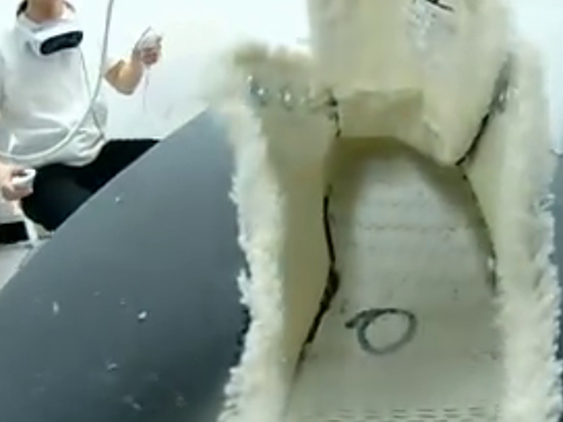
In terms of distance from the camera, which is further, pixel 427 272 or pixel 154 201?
pixel 154 201

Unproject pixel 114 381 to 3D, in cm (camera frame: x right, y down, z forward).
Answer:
(-6.4, 5.7, 14.2)

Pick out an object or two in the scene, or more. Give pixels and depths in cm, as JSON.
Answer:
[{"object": "shoe", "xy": [392, 344], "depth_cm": 13.0}]

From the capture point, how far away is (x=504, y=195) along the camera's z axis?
0.293 ft

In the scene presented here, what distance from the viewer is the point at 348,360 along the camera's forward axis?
0.414 ft

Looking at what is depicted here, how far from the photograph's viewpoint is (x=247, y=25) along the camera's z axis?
1.36 meters

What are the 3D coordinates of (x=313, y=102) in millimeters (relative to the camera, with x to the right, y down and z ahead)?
(11, -42, 166)

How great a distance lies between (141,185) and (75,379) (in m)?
0.20

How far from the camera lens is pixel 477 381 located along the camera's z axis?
11.0 centimetres

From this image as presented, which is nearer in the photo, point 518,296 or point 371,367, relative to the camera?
point 518,296

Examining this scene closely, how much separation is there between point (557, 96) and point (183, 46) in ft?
4.27

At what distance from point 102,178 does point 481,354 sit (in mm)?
1379

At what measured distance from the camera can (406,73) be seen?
170 millimetres

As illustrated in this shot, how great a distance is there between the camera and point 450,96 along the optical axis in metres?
0.15

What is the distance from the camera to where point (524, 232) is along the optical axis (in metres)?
0.08

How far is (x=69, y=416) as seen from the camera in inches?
5.06

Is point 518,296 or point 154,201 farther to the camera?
point 154,201

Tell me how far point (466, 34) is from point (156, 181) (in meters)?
0.26
